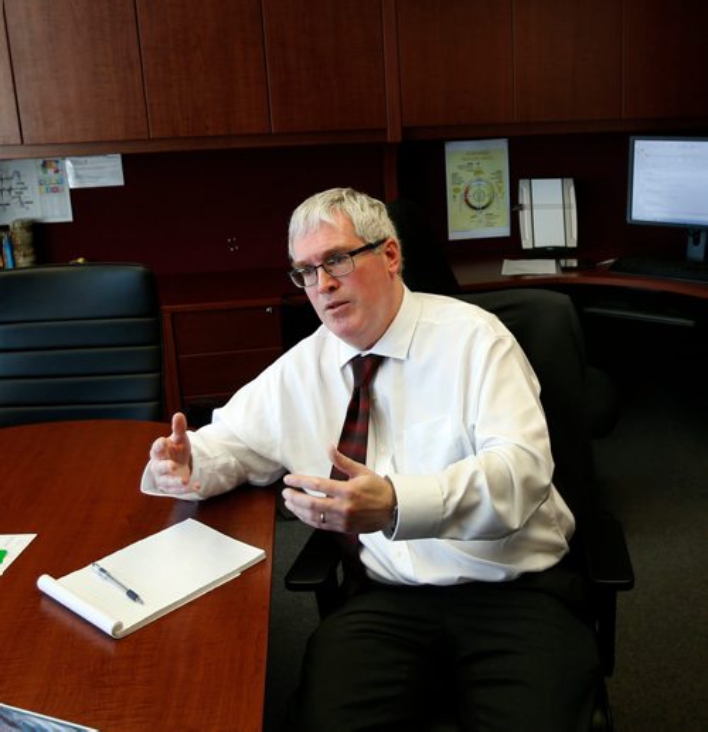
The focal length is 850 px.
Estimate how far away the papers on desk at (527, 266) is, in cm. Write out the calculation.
Edges: (501, 267), (560, 267)
True span across the line of sight ≈ 22.9 cm
Span in pixels = 560 - 501 = 59 px
Depth = focal length × true span / span in pixels = 850 × 22.9 / 59 = 329.9 cm
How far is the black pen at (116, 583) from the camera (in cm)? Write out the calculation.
Edges: (91, 564), (143, 604)
True span across the line of sight ≈ 9.4 cm
Span in pixels = √((143 - 91)² + (604 - 564)²) = 66 px
Depth = focal length × true span / span in pixels = 850 × 9.4 / 66 = 121.1 cm
